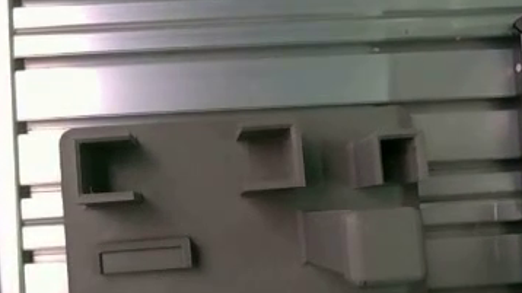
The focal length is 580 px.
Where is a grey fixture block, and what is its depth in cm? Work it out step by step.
Location: (374, 245)
Edges: (361, 210), (364, 285)
Size in pixels = sqrt((364 - 361)**2 + (285 - 210)**2) = 75 px
True size ~ 2.8 cm
Distance from the camera = focal length * true size / size in pixels = 580 * 2.8 / 75 = 21.7 cm
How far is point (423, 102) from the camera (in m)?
0.367
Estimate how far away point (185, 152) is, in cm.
35.2
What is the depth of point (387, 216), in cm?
21.6
